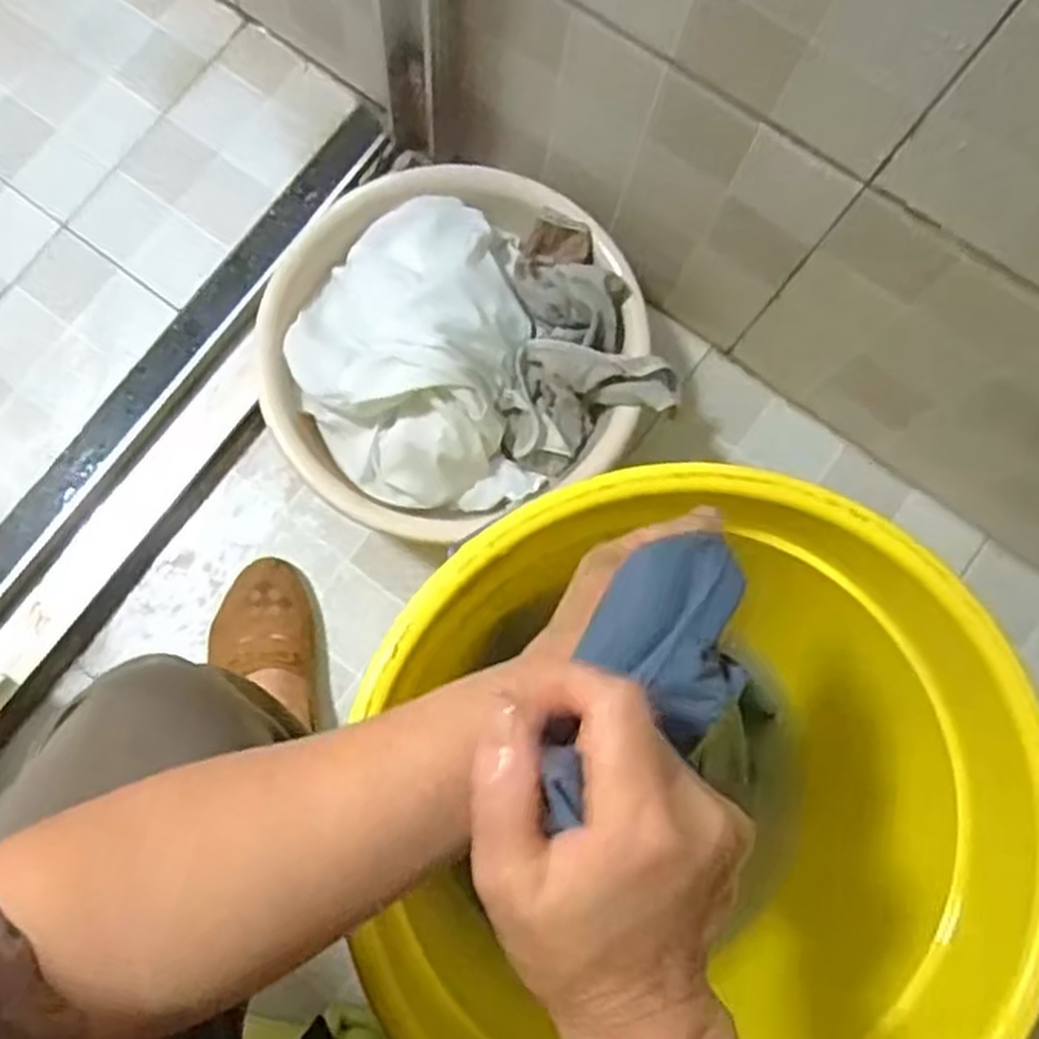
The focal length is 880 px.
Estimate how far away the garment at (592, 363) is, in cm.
72.2
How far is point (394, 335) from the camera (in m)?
0.68
